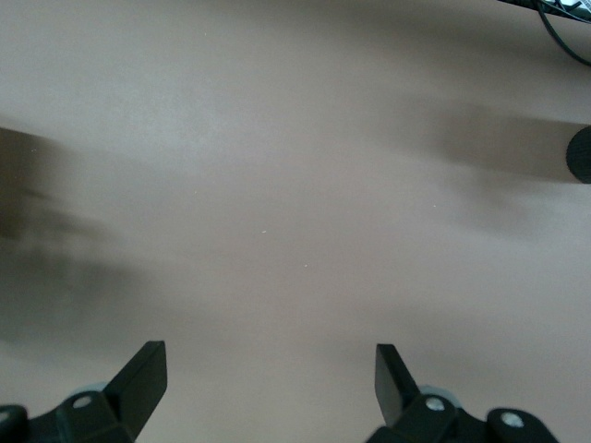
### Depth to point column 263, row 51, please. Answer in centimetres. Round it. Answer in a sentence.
The estimated depth of point column 263, row 51 from the camera is 57 cm.

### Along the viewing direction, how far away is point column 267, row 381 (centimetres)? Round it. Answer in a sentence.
As far as I can tell, point column 267, row 381 is 61 cm from the camera.

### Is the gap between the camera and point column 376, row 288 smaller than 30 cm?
no

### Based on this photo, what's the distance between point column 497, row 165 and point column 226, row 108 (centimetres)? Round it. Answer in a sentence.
Point column 497, row 165 and point column 226, row 108 sit about 45 cm from each other.

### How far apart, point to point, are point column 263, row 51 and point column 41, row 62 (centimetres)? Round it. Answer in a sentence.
The 3D distance between point column 263, row 51 and point column 41, row 62 comes to 36 cm.

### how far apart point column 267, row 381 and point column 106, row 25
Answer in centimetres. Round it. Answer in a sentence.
A string stretched from point column 267, row 381 to point column 106, row 25 would measure 65 cm.

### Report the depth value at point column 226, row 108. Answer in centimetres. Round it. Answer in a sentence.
The distance between the lens and point column 226, row 108 is 58 cm.

